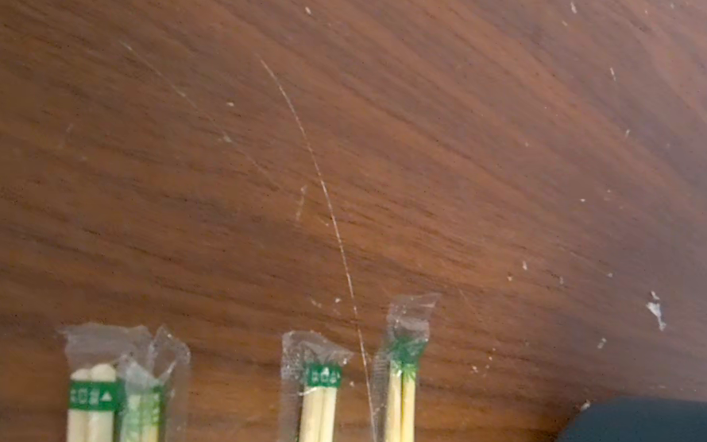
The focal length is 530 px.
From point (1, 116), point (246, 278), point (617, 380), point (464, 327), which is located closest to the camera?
point (1, 116)

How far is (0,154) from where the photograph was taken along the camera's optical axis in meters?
0.119

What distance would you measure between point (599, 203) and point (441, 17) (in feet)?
0.296

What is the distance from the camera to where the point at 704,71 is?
0.800 feet

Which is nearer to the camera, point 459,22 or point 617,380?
point 459,22

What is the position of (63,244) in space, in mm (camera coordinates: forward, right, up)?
(123, -65, -6)

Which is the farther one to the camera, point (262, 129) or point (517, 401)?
point (517, 401)

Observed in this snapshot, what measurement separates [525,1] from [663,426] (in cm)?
13.9

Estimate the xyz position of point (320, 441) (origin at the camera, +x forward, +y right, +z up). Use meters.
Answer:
(0.143, -0.009, -0.057)

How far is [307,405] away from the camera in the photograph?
5.60 inches

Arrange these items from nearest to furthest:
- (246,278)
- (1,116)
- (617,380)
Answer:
1. (1,116)
2. (246,278)
3. (617,380)

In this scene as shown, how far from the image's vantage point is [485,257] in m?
0.178

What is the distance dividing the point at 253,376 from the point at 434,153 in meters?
0.085

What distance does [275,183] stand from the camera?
0.147 metres

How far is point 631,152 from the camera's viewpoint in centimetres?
21.7

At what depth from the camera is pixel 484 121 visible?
183mm

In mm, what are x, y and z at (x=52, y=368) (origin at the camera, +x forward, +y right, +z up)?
(119, -67, -31)

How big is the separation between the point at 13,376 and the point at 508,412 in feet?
0.471

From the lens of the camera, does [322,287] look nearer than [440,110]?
Yes

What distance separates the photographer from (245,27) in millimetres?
148

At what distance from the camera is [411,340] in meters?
0.160

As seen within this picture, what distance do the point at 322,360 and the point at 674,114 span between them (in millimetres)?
187
